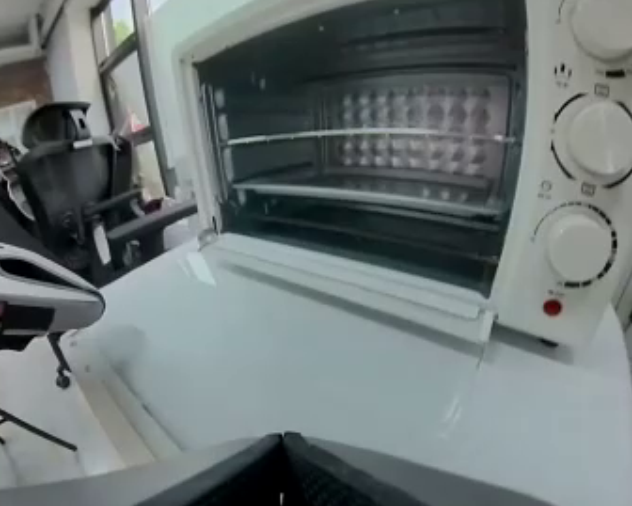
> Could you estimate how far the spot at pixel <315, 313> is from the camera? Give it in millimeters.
Looks like 262 millimeters.
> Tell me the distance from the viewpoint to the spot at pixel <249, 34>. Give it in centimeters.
Close to 23.1 centimeters.
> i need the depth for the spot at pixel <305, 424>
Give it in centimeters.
Maybe 15.7 centimeters.
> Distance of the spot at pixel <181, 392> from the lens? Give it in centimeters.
Close to 18.0 centimeters.
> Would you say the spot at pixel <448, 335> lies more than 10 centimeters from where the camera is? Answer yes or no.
Yes.
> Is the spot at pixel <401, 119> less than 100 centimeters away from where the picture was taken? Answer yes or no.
Yes.
